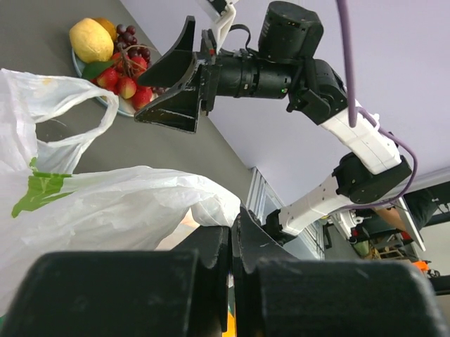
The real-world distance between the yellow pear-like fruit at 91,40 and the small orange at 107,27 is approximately nine centimetres.
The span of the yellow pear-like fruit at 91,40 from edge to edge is seven centimetres.
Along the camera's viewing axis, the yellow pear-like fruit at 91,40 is fifty centimetres out.
